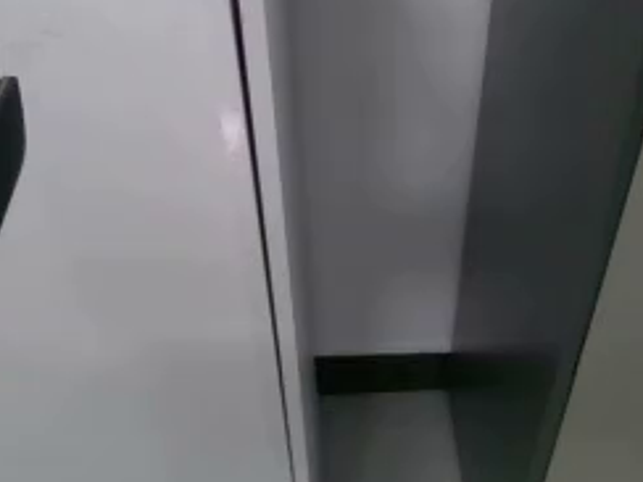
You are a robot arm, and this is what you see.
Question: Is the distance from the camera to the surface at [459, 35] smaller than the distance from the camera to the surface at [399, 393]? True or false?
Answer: true

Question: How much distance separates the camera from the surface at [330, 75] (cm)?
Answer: 67.7 centimeters

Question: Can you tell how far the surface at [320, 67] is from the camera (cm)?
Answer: 67.2 centimeters

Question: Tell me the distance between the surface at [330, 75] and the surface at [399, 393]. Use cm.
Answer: 41.0 centimeters

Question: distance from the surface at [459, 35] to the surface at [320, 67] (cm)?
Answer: 11.0 centimeters

